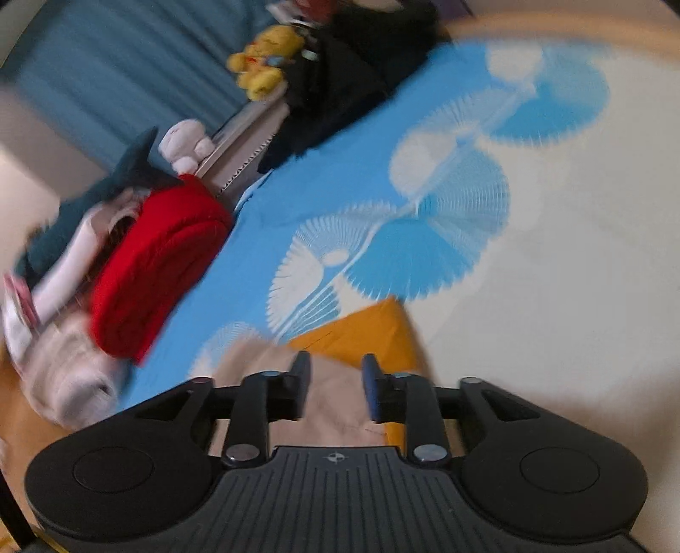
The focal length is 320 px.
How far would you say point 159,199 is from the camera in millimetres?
839

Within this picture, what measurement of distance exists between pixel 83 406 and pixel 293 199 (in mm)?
1125

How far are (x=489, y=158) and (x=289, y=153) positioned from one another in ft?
2.258

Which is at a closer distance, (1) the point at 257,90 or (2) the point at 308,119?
(2) the point at 308,119

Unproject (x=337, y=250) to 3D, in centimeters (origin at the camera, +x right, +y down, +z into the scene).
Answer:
(-0.3, -5.5, 48.4)

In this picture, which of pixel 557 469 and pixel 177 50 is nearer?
pixel 557 469

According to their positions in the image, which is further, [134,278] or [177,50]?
[177,50]

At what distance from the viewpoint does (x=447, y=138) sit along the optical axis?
447 mm

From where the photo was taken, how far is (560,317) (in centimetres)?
22.2

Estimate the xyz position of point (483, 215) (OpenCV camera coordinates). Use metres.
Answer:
(0.164, -0.081, 0.331)

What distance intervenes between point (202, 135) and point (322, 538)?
1.461m

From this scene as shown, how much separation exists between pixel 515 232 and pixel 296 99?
2.597ft

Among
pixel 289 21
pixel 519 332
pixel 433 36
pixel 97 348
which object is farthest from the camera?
pixel 289 21

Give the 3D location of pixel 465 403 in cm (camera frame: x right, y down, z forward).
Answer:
(3.5, 3.3, 8.0)

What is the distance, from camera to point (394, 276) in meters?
0.380

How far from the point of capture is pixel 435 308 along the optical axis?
1.040ft

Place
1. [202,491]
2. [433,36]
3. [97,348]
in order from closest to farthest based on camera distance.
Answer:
1. [202,491]
2. [433,36]
3. [97,348]

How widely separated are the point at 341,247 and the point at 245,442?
0.433 metres

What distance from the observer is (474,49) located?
523 millimetres

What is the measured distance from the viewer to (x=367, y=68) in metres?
0.654

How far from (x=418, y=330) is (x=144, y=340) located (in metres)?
0.907

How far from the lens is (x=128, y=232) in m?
0.799

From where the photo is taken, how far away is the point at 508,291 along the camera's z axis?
0.269 meters
